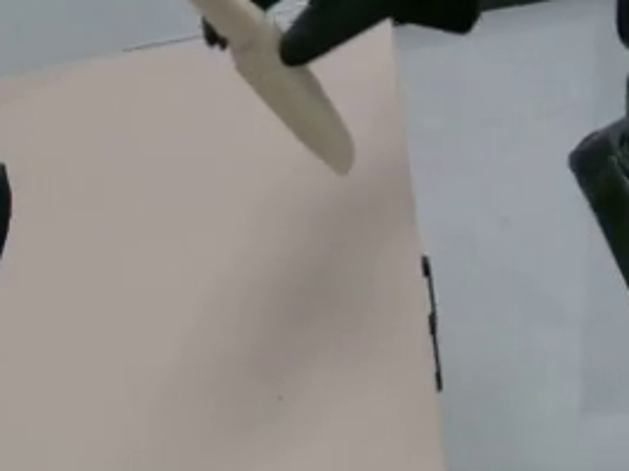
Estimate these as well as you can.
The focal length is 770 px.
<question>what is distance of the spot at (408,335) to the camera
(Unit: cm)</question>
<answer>54.9</answer>
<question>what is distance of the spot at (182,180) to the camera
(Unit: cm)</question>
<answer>78.0</answer>
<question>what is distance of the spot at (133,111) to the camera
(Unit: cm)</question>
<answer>92.8</answer>
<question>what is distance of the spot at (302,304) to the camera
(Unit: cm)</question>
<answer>59.4</answer>
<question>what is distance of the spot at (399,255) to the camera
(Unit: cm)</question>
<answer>61.9</answer>
